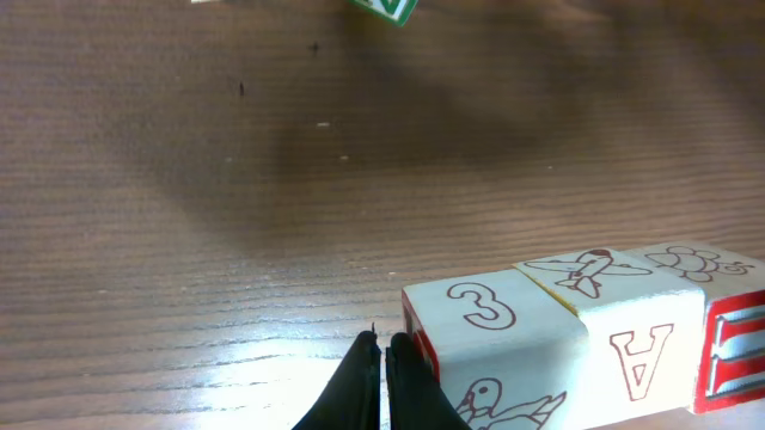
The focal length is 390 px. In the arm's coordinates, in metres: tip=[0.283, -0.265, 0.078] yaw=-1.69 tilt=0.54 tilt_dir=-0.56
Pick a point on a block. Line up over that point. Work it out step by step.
Block: pixel (729, 274)
Where the gripper would land: (337, 293)
Gap right in the picture: about 0.081 m
Gap up in the picture: about 0.021 m
Picture right, in the arm's axes = (cos(yaw), sin(yaw)) = (cos(-1.69), sin(-1.69)) = (-0.119, -0.993)
Picture up, in the arm's axes = (-sin(yaw), cos(yaw)) = (0.993, -0.119)
Move = gap right * picture right + gap up * picture up = 0.081 * (-0.119, -0.993) + 0.021 * (0.993, -0.119) = (0.011, -0.083) m
New position = tip + move = (0.283, -0.265) + (0.011, -0.083) = (0.294, -0.348) m
Distance to move = sqrt(0.011^2 + (-0.083)^2) = 0.084 m
Lined up to begin with (within 0.02 m)? 0.084 >= 0.02, so no
